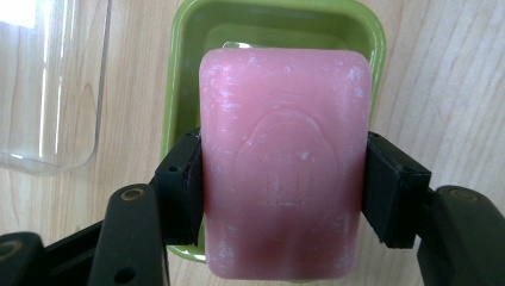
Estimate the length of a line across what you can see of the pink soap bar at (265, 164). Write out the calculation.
Real span: about 4.5 cm
Endpoints: (204, 164), (363, 164)
Span in the image = 363 - 204 = 159 px
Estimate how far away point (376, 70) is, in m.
0.10
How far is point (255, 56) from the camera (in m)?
0.07
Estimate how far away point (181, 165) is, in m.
0.07
